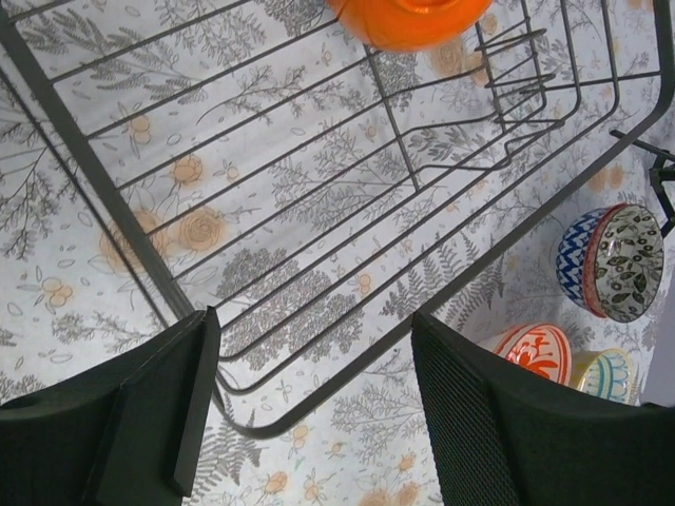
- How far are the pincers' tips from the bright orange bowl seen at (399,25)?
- 0.193 m
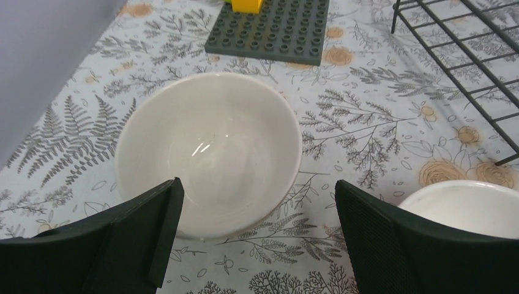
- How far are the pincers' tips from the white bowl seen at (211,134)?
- 0.084 m
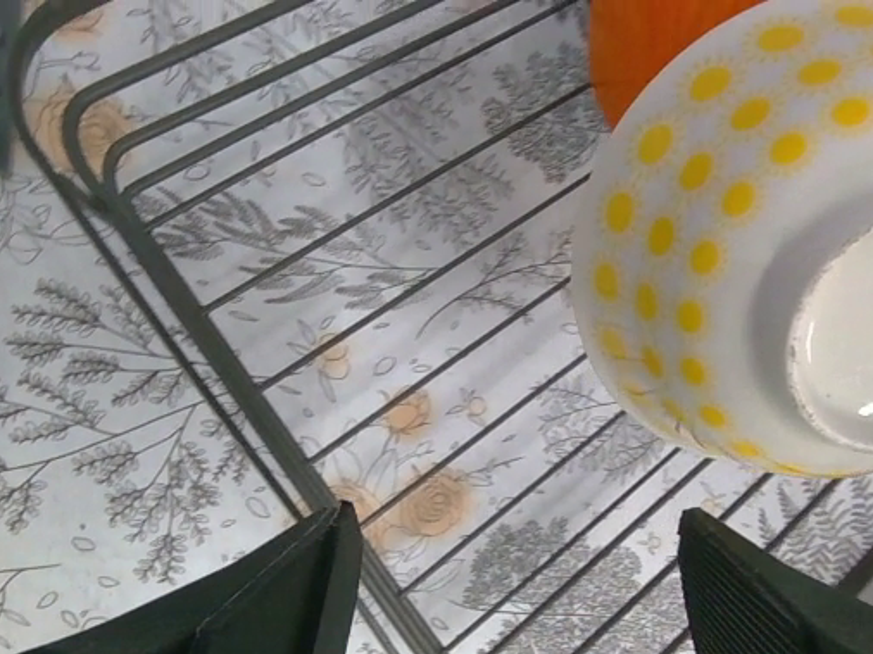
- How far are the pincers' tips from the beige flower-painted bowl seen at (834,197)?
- 0.085 m
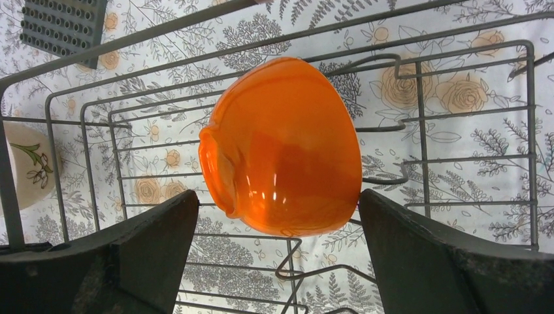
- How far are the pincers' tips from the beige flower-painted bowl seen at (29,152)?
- 0.333 m
